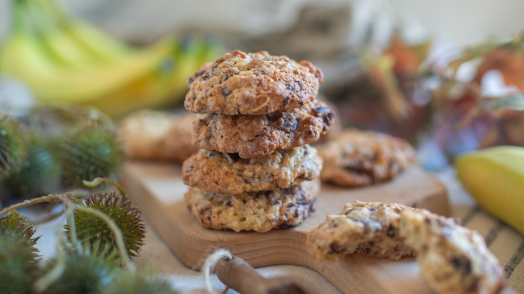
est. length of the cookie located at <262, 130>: 2.6 inches.
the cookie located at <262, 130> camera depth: 10.6 inches.
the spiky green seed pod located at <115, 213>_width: 1.3 inches.
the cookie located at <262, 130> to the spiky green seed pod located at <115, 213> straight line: 3.0 inches.
